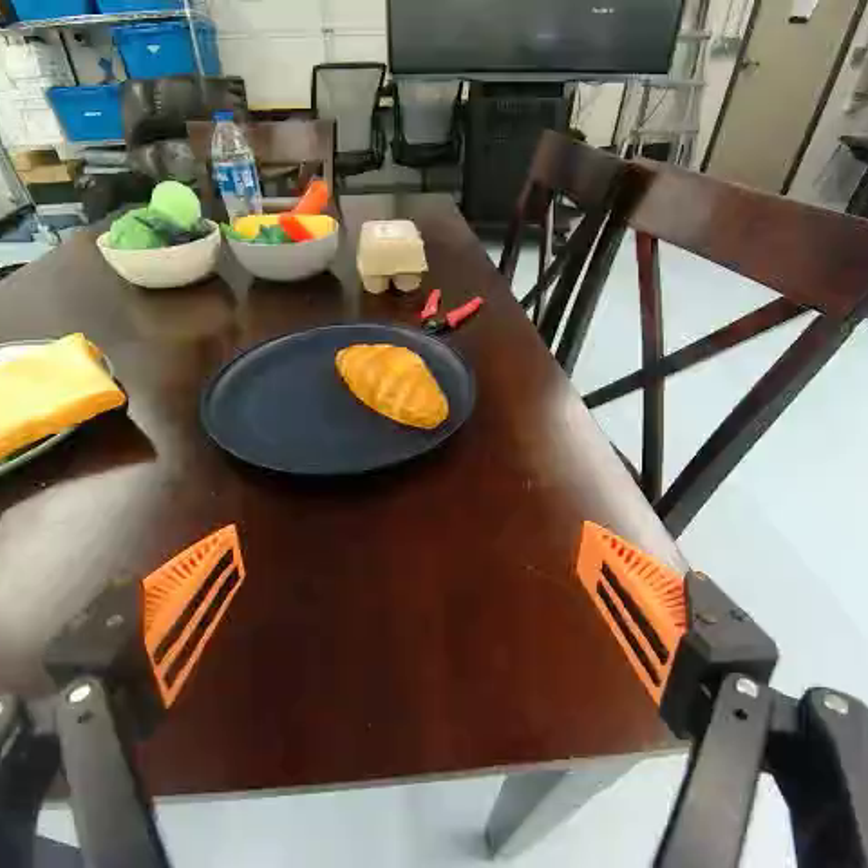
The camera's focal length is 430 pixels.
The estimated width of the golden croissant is sixty-three millimetres.
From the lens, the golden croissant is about three hundred eighty millimetres away.
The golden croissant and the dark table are two hundred fifty millimetres apart.
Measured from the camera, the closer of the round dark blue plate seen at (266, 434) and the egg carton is the round dark blue plate.
